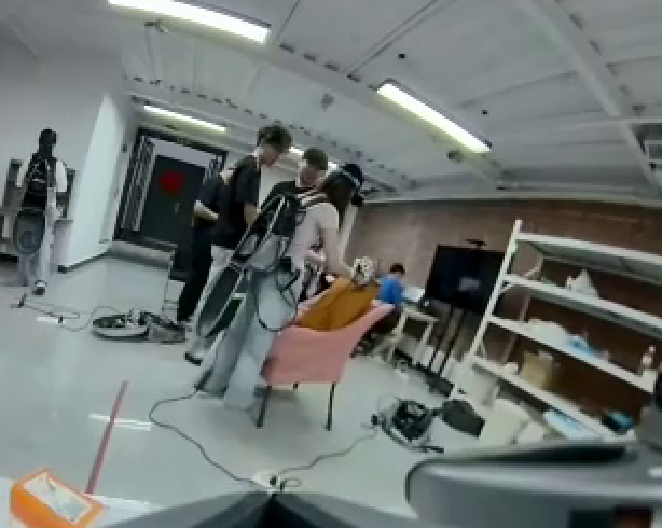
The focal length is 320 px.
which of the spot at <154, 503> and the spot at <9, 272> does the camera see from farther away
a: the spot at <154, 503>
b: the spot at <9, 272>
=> b
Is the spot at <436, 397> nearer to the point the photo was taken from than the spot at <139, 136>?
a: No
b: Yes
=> b
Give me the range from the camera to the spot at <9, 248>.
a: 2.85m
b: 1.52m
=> a
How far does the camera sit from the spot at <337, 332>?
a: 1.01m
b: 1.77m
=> b
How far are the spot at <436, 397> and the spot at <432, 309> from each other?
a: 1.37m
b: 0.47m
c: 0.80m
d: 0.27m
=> a
